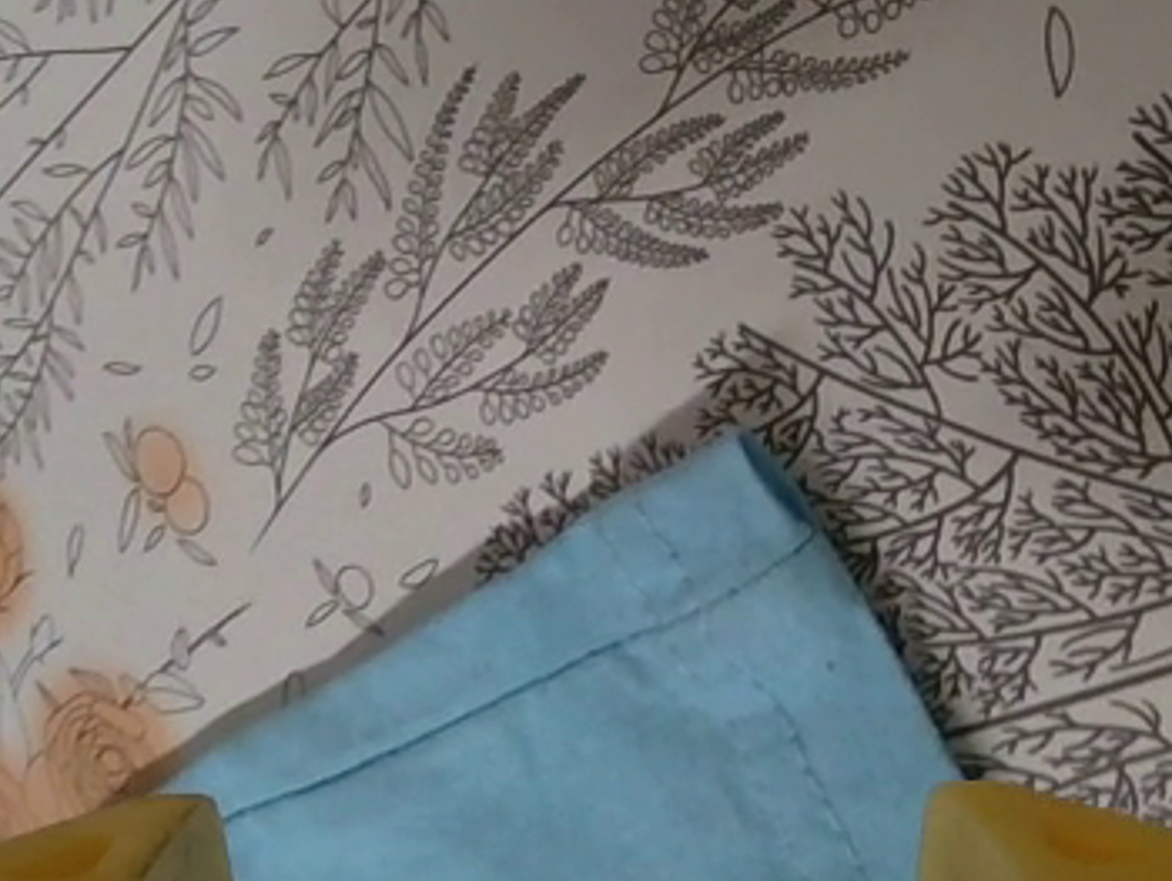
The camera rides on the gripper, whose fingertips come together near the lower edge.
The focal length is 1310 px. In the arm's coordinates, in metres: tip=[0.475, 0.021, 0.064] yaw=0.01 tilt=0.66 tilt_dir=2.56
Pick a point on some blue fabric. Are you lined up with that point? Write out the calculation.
Blue fabric: at (574, 862)
Where the gripper would land, going straight down: (799, 679)
Error right in the picture ≈ -0.030 m
Error up in the picture ≈ -0.029 m
Picture right, in the arm's axes = (cos(yaw), sin(yaw)) = (cos(0.01), sin(0.01)) = (1.000, 0.010)
Picture up, in the arm's axes = (-sin(yaw), cos(yaw)) = (-0.010, 1.000)
Move = error right * picture right + error up * picture up = -0.030 * (1.000, 0.010) + (-0.029) * (-0.010, 1.000) = (-0.030, -0.029) m
Target = tip + move = (0.475, 0.021) + (-0.030, -0.029) = (0.445, -0.008) m
Length of the move = sqrt((-0.030)^2 + (-0.029)^2) = 0.042 m
Lined up (within 0.02 m)? 0.042 >= 0.02, so no
